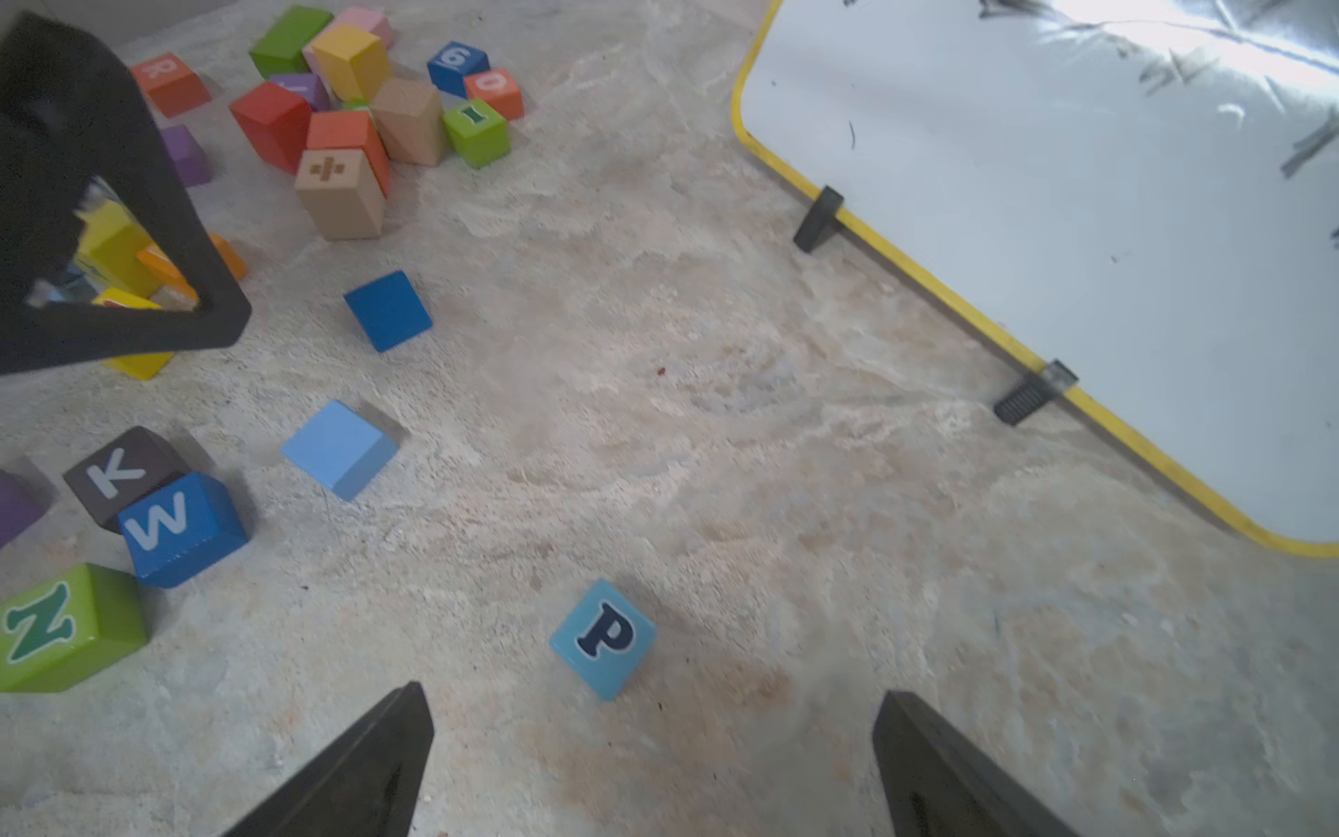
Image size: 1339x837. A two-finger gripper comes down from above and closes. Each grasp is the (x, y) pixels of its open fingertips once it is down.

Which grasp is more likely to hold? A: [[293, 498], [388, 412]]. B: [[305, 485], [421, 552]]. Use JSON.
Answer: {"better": "A", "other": "finger_hits_object"}

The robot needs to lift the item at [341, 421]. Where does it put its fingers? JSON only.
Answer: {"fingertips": [[347, 372], [349, 552]]}

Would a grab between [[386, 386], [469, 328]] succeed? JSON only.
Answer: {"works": false, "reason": "misses"}

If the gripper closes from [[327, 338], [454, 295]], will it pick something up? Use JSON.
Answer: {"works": true}

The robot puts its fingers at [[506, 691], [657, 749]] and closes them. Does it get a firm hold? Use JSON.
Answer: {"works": false, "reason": "slips"}

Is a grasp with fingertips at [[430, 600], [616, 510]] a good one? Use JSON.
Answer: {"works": false, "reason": "misses"}

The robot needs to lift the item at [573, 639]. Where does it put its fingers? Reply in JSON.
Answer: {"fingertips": [[557, 594], [656, 691]]}

